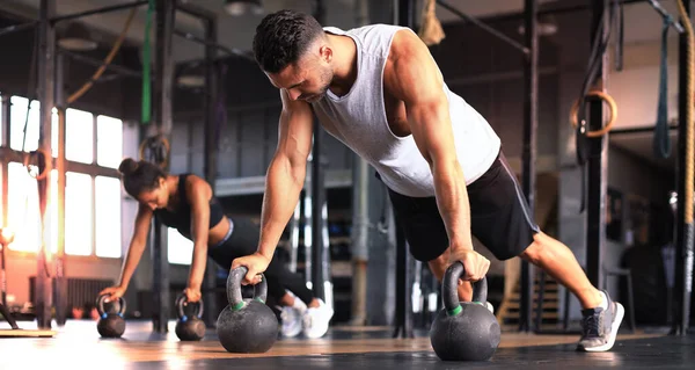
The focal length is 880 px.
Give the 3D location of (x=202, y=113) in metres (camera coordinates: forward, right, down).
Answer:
(13.85, -2.28, -1.13)

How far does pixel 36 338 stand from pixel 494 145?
7.19 feet

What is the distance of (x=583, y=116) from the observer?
4.20m

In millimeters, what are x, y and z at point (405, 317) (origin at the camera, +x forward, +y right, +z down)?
(4203, 278, 628)

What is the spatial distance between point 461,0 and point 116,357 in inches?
331

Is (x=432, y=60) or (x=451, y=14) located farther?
(x=451, y=14)

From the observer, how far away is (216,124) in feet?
20.5

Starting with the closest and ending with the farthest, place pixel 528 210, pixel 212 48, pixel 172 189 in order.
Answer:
pixel 528 210, pixel 172 189, pixel 212 48

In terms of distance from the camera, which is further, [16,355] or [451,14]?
[451,14]

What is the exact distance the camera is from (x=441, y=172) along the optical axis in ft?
6.47

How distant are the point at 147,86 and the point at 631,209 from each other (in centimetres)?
1029

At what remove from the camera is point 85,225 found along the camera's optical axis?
494 inches

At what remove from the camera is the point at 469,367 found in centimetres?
176

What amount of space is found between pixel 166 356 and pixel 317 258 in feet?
11.5

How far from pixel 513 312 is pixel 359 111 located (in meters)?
10.1

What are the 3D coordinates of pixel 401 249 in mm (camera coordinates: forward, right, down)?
(4230, 258, 311)

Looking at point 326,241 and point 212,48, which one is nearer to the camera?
point 212,48

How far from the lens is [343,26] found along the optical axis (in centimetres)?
1107

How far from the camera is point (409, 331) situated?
418cm

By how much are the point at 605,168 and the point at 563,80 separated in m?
7.54

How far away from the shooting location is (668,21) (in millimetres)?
4895

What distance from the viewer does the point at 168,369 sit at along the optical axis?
165cm

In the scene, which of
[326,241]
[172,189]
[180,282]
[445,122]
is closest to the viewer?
[445,122]
